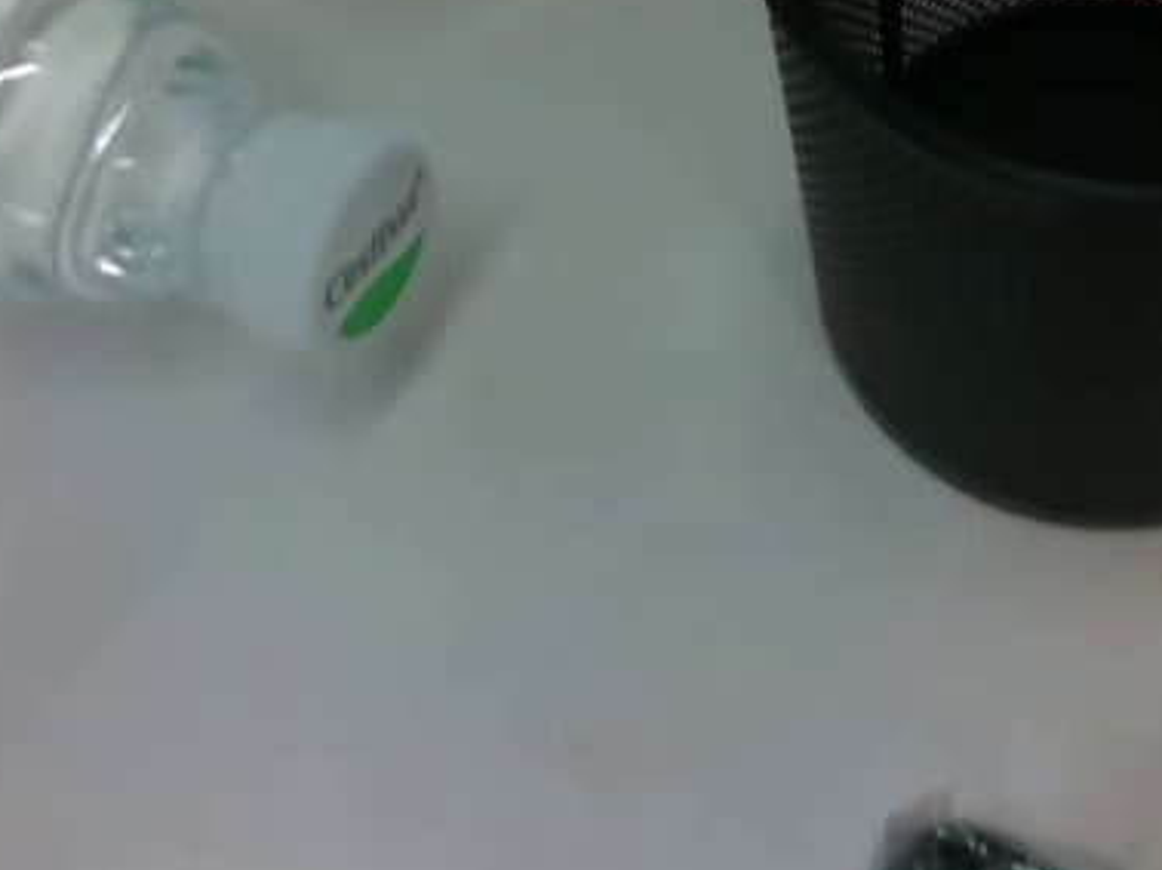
(1) Within the frame, could more equal-width items be lined up side by side to the right of the white cap at pixel x=318, y=216 than to its left?
Options: no | yes
Solution: yes
(2) Suppose two copies of the white cap at pixel x=318, y=216 slid sideways at the same speed in opposite directions. Which way, right or left, is the one that exits the photo first going?
Options: left | right
Solution: left
